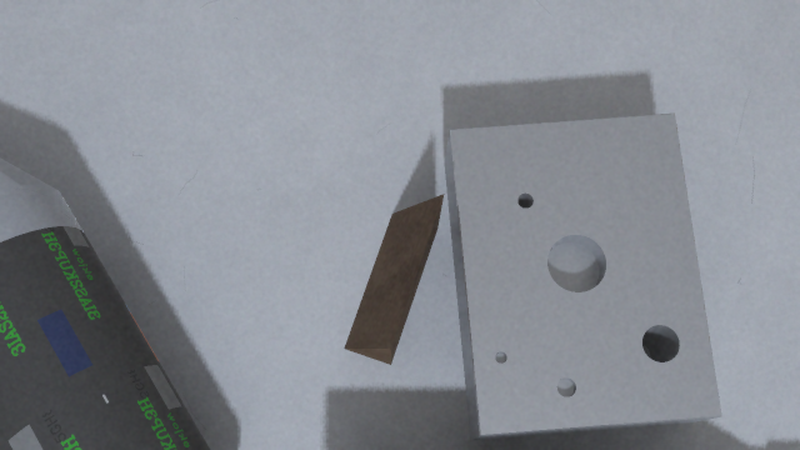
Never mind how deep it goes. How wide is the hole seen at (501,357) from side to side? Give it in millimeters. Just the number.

4

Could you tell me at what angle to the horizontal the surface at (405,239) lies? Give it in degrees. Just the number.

69

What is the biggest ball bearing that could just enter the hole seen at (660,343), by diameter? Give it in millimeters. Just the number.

14

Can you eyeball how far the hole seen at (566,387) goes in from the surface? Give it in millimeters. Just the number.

5

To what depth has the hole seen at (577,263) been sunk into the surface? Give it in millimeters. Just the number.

14

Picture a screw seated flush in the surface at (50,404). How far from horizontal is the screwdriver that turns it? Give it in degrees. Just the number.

89

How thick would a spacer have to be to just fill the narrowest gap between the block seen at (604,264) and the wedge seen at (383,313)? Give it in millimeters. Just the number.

6

